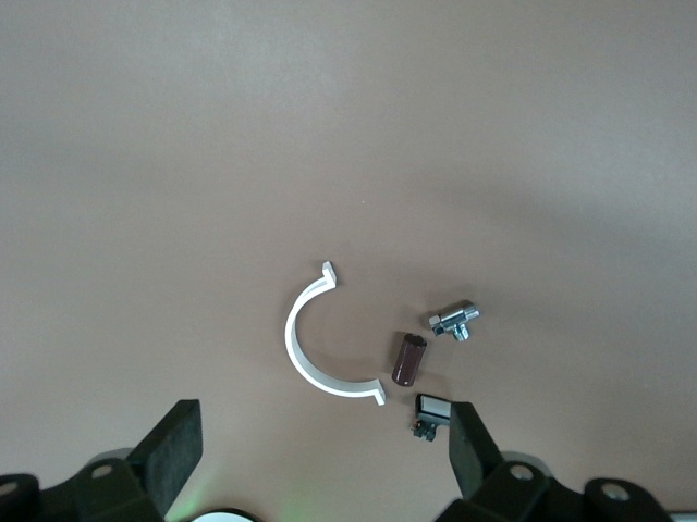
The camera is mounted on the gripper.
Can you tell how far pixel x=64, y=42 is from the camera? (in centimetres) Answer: 45.6 cm
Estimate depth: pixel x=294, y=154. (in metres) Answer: 0.475 m
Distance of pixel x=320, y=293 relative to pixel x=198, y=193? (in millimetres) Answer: 189 mm
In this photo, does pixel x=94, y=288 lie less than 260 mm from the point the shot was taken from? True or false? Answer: false
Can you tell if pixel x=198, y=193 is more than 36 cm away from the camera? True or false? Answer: true
